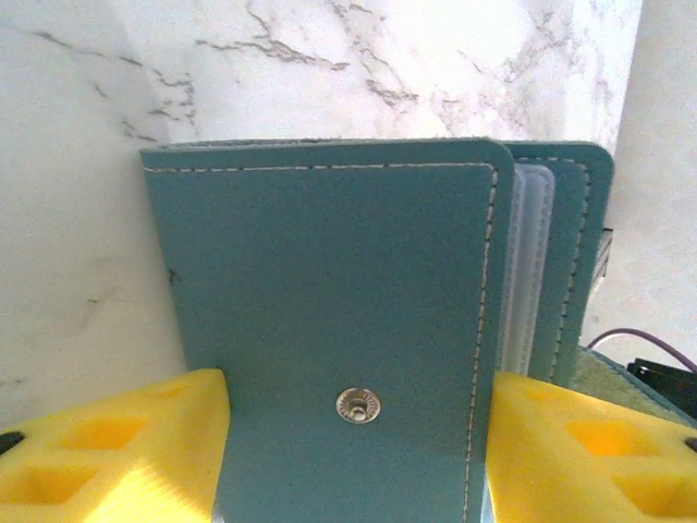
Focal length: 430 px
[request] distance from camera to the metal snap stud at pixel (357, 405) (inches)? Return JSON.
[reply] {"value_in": 3.4}
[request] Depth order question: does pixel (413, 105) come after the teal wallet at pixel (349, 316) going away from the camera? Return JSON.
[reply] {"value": true}
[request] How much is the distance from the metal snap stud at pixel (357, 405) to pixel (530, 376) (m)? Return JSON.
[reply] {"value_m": 0.039}
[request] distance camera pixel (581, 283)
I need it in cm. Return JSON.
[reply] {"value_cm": 8.3}
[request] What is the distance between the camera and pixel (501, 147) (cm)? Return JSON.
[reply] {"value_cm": 6.5}
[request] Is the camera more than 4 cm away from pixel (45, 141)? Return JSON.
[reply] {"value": true}
